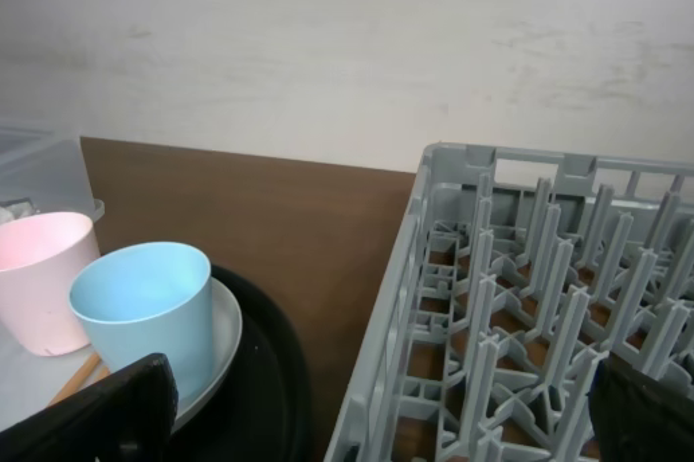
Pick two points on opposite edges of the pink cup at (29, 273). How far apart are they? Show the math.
Physical span ≈ 10.0 cm
Opposite edges: (17, 221), (49, 355)
Apparent span = sqrt((49 - 17)^2 + (355 - 221)^2) = 138 px
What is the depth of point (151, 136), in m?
0.714
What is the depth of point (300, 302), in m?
0.382
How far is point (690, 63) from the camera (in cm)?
49.7
